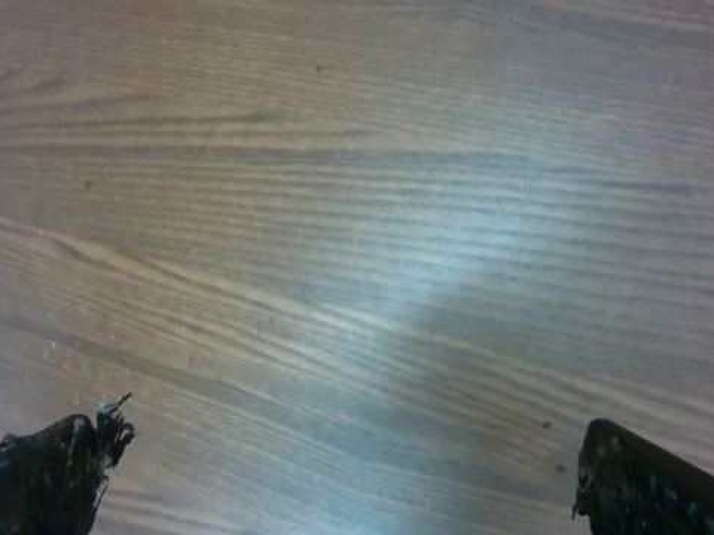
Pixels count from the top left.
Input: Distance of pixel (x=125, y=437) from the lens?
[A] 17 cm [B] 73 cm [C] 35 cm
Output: C
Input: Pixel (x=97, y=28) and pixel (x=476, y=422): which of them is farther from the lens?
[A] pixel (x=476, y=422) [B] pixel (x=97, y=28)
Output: B
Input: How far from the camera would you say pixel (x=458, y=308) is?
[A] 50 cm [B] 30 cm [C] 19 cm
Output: B
